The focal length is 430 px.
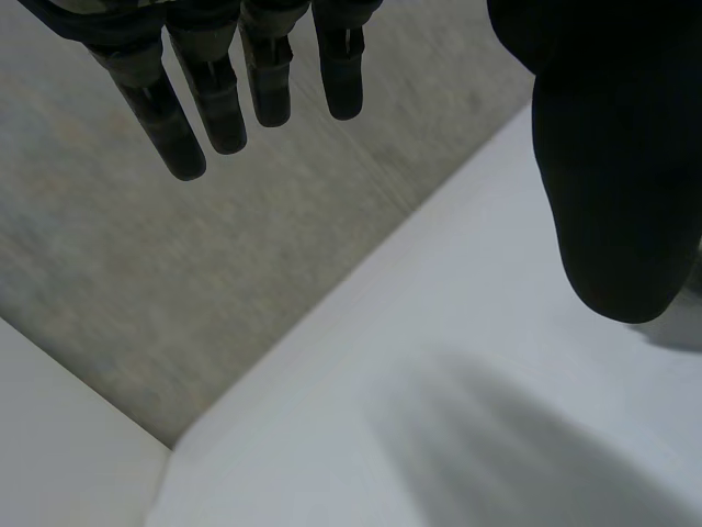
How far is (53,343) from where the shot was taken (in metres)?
0.653

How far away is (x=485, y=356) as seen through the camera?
0.321 metres

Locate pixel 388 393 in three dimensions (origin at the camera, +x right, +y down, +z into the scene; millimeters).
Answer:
(32, 109, 370)

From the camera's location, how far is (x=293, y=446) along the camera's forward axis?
41.7cm

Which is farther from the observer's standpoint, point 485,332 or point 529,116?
point 529,116

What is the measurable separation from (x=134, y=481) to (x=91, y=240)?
13.84 inches

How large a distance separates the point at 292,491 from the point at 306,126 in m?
0.527

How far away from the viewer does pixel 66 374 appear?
647 mm

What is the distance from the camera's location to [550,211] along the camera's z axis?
415 millimetres

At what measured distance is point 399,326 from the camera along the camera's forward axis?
1.476 feet

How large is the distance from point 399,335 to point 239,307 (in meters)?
0.360

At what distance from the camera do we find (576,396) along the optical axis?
0.795ft

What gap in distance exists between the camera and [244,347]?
72.1 cm

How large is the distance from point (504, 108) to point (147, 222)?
628 millimetres

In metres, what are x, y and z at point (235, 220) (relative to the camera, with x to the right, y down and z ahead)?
(-0.186, -0.075, 0.685)

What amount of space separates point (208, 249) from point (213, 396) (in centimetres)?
24.8

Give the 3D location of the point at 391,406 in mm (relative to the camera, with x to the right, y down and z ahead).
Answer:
(32, 115, 353)

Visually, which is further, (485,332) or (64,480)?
(64,480)

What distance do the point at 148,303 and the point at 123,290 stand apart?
0.042 m

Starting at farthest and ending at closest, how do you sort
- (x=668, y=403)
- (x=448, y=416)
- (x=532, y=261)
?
(x=532, y=261), (x=448, y=416), (x=668, y=403)

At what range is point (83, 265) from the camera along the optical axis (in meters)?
0.645

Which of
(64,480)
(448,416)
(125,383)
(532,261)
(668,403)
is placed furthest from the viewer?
(125,383)

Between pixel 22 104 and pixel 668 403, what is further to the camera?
pixel 22 104
